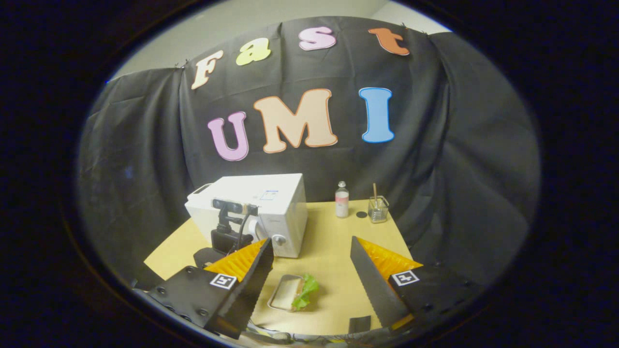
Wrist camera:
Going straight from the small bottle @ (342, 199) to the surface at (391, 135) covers 41.5 centimeters.
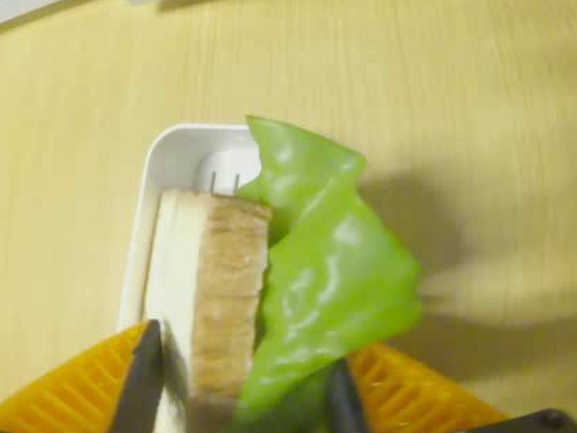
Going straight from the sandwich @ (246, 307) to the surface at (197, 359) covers 2.0 centimeters.
